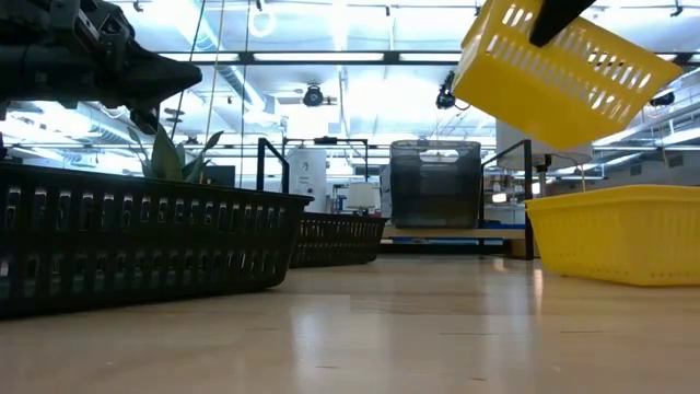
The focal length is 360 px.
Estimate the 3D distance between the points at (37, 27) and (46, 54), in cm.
5.3
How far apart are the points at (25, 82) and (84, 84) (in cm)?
5.7
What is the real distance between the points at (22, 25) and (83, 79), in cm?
9.5
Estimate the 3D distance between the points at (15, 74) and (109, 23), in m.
0.10
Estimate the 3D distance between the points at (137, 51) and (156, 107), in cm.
11.3
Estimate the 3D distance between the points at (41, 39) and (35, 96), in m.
0.07
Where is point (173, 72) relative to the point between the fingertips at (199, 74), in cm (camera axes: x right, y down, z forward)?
-2.0, 0.4, -1.8
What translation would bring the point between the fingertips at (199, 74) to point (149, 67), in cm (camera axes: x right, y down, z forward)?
-4.3, 0.0, -2.4
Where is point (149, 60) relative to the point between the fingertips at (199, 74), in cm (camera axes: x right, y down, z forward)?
-4.4, -0.8, -2.2
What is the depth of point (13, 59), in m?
0.35
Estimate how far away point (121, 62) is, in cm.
35.2
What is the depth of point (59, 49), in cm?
35.6
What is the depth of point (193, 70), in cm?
39.1
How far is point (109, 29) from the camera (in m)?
0.39
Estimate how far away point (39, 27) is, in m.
0.38
